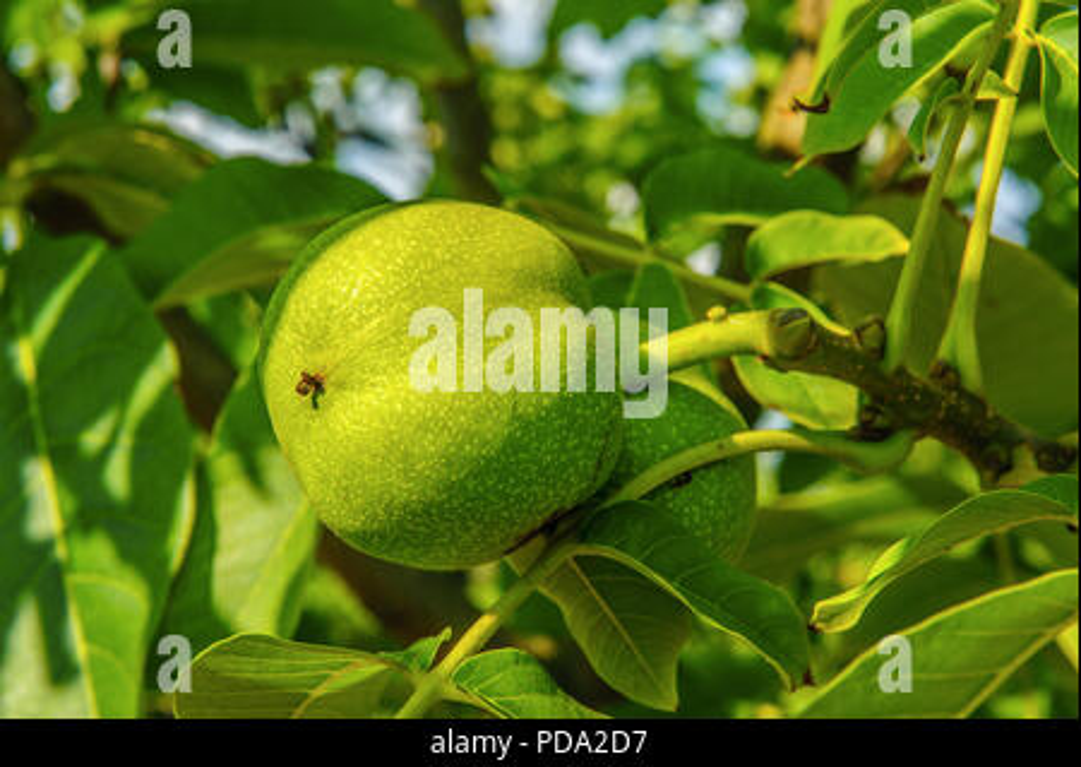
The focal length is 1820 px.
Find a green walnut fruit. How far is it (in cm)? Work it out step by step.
Position in the image: (409, 429)
Endpoints: (361, 217), (491, 559)
Apparent span = sqrt((491 - 361)^2 + (559 - 217)^2) = 366 px
Physical span: about 4.4 cm
Distance = focal length * physical span / apparent span = 1820 * 4.4 / 366 = 21.9 cm
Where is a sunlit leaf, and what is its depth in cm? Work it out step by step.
Position in the image: (239, 227)
Endpoints: (133, 272), (361, 181)
Apparent span = sqrt((361 - 133)^2 + (272 - 181)^2) = 245 px
Physical span: about 3.7 cm
Distance = focal length * physical span / apparent span = 1820 * 3.7 / 245 = 27.5 cm
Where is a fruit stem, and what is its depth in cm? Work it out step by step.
Position in the image: (769, 443)
Endpoints: (606, 498), (914, 438)
Apparent span = sqrt((914 - 606)^2 + (498 - 438)^2) = 314 px
Physical span: about 4.0 cm
Distance = focal length * physical span / apparent span = 1820 * 4.0 / 314 = 23.2 cm
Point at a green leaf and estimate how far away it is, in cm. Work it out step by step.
Position in the image: (243, 532)
Endpoints: (234, 633), (255, 378)
Apparent span = sqrt((255 - 234)^2 + (633 - 378)^2) = 256 px
Physical span: about 3.7 cm
Distance = focal length * physical span / apparent span = 1820 * 3.7 / 256 = 26.3 cm
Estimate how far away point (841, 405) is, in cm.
25.9
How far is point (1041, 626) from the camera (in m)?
0.212
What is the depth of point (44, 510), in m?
0.264
